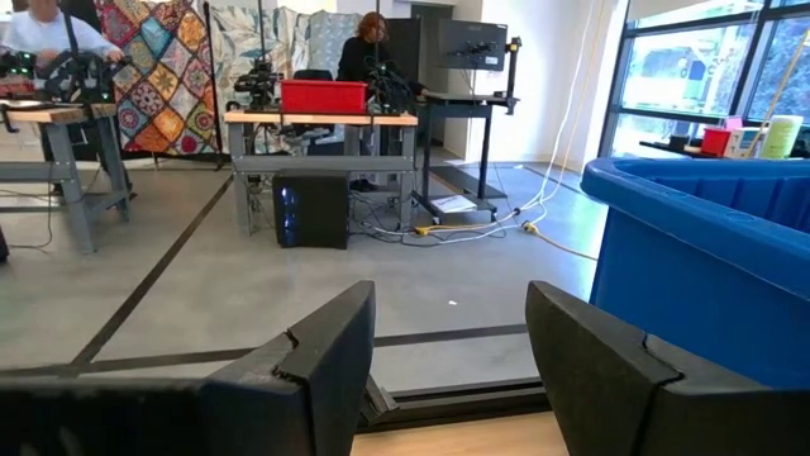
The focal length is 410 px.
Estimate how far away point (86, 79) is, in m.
2.669
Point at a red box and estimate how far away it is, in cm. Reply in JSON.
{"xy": [310, 96], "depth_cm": 261.6}
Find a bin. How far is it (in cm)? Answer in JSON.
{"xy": [701, 279], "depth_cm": 17.1}
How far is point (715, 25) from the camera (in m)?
3.856
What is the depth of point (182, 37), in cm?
442.1
